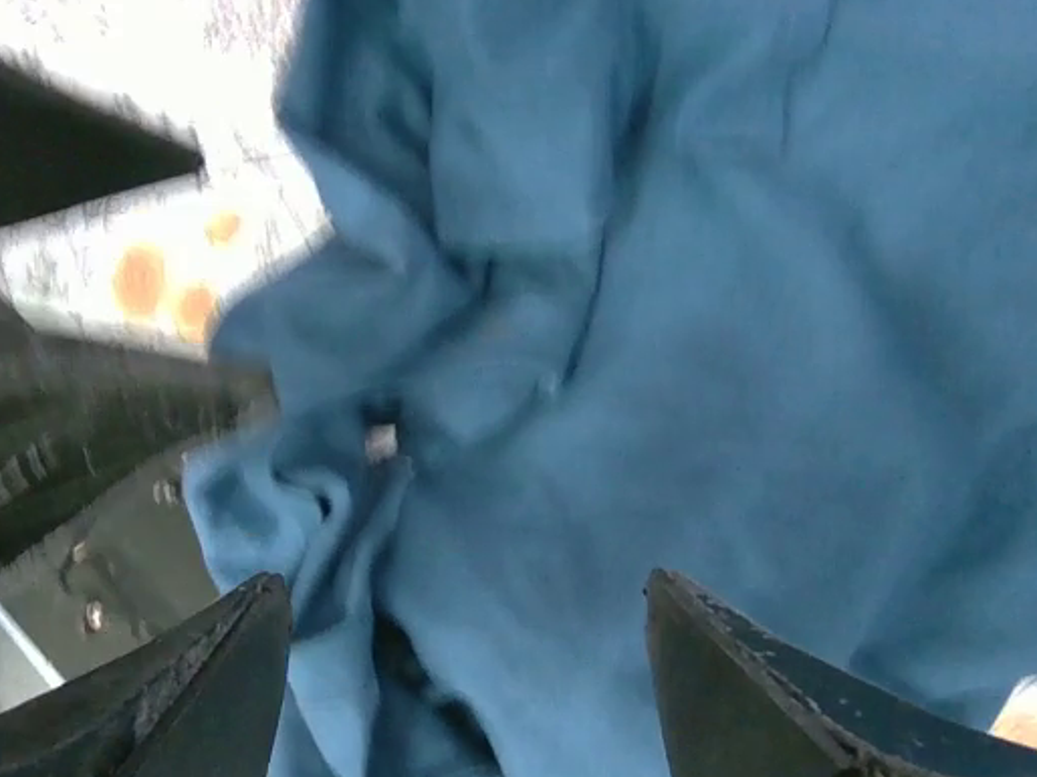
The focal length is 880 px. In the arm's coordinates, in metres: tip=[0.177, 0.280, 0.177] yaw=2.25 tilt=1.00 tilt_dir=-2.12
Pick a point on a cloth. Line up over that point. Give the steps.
Cloth: pixel (810, 285)
Going straight down, the gripper lands at: (687, 554)
Offset right in the image ≈ 0.039 m
Offset up in the image ≈ 0.085 m
Image right, in the arm's axes = (cos(yaw), sin(yaw)) = (cos(2.25), sin(2.25)) = (-0.628, 0.778)
Image up, in the arm's axes = (-sin(yaw), cos(yaw)) = (-0.778, -0.628)
Move = offset right * image right + offset up * image up = 0.039 * (-0.628, 0.778) + 0.085 * (-0.778, -0.628) = (-0.091, -0.023) m
New position = tip + move = (0.177, 0.280) + (-0.091, -0.023) = (0.086, 0.257) m
Distance to move = sqrt((-0.091)^2 + (-0.023)^2) = 0.094 m
Lined up before moving (within 0.02 m)? 0.094 >= 0.02, so no
